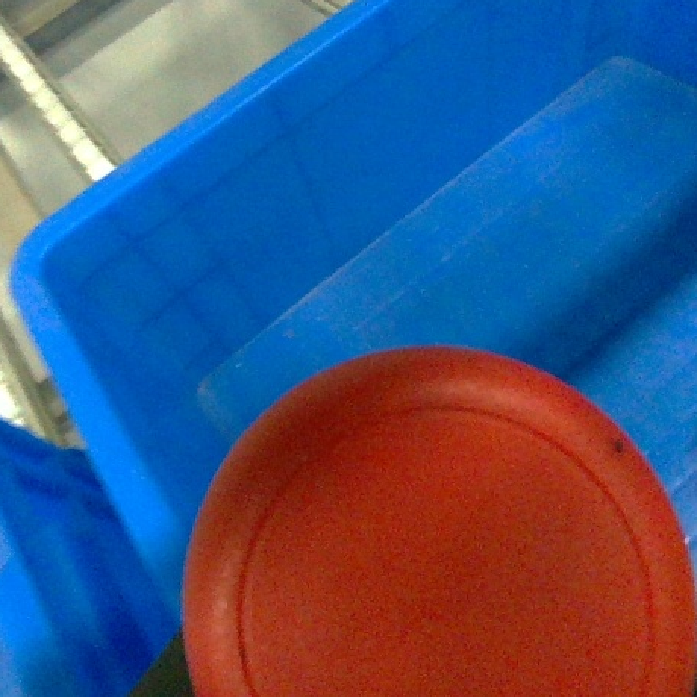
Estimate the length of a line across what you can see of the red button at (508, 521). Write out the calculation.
Actual size ≈ 5.8 cm
Endpoints: (197, 521), (679, 521)
Apparent size = 679 − 197 = 482 px
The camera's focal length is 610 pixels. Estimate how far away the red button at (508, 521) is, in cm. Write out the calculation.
Distance = focal length × actual size ÷ apparent size = 610 × 5.8 ÷ 482 = 7.3 cm
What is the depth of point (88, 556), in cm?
23.6
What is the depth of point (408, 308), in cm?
38.4
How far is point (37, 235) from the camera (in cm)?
26.0
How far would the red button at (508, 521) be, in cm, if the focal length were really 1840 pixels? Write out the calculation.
Distance = focal length × actual size ÷ apparent size = 1840 × 5.8 ÷ 482 = 22.1 cm
